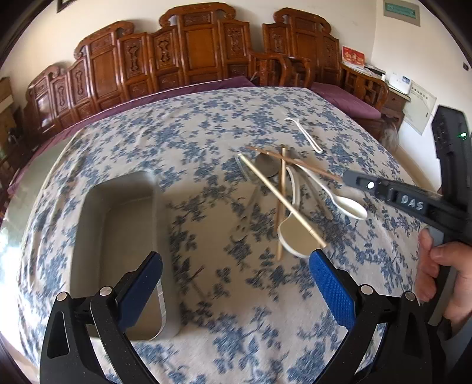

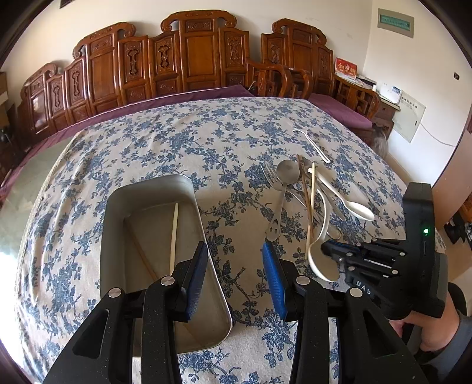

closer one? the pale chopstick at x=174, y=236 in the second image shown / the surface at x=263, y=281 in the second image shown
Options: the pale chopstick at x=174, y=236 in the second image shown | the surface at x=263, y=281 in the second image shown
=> the surface at x=263, y=281 in the second image shown
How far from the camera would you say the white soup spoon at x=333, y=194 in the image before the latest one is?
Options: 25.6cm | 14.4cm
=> 25.6cm
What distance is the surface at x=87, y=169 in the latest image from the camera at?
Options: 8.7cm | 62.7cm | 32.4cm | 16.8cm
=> 32.4cm
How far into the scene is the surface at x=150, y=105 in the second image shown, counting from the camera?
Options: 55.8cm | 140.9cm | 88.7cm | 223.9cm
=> 88.7cm
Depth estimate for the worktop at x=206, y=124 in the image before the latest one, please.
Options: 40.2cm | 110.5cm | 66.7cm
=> 40.2cm
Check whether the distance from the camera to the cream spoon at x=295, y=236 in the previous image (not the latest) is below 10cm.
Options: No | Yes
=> No
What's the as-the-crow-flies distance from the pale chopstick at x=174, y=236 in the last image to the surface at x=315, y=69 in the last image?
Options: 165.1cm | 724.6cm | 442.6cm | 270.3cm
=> 165.1cm
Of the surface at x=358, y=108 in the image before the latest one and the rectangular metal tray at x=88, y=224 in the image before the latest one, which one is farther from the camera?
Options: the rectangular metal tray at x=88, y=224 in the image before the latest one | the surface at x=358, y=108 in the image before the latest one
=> the surface at x=358, y=108 in the image before the latest one
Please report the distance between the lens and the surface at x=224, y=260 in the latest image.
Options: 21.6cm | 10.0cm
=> 21.6cm
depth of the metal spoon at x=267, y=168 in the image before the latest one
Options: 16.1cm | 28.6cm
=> 28.6cm
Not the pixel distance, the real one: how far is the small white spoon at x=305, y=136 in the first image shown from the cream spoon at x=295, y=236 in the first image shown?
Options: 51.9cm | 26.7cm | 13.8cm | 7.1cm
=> 26.7cm
